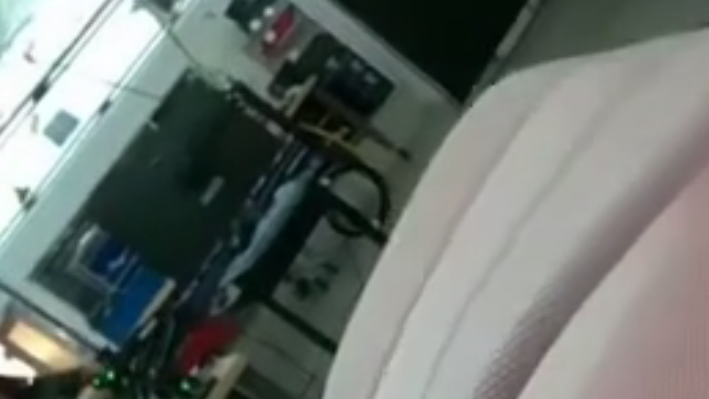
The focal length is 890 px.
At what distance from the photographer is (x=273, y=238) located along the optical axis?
3277 mm

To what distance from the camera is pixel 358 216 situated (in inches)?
133.53

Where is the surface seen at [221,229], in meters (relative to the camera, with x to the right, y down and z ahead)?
(-0.489, 0.115, 3.258)

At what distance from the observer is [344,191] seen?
3.400m

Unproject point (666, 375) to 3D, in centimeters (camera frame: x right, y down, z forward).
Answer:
(4.8, 2.7, 13.6)

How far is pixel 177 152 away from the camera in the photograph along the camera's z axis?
3.281m

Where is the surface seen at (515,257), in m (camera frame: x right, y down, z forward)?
(0.017, 0.006, 0.096)

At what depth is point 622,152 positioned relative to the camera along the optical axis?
9.4 centimetres

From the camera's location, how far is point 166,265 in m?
3.173

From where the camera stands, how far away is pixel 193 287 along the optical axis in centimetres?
324.6

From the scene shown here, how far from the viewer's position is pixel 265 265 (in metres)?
3.295

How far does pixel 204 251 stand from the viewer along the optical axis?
3223 mm

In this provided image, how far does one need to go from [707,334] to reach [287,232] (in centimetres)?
317.9
